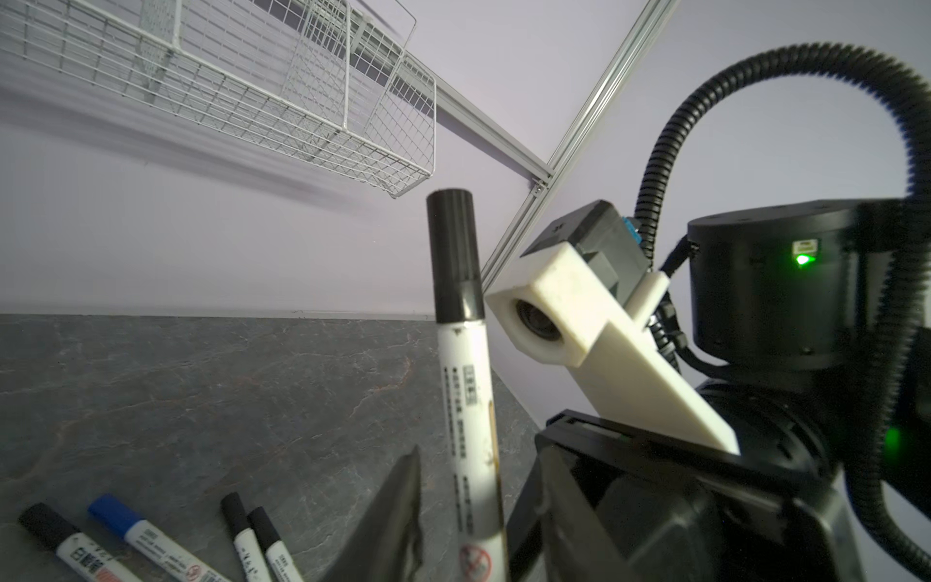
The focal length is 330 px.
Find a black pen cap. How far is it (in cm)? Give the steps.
Location: (231, 504)
Edges: (227, 495), (241, 531)
Apparent span = √((241 − 227)² + (531 − 495)²) = 39 px
Actual span ≈ 3.2 cm
Depth = focal length × actual span ÷ apparent span = 330 × 3.2 ÷ 39 = 27.1 cm
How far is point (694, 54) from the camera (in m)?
0.620
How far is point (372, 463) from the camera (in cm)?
40.1
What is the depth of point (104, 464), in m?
0.271
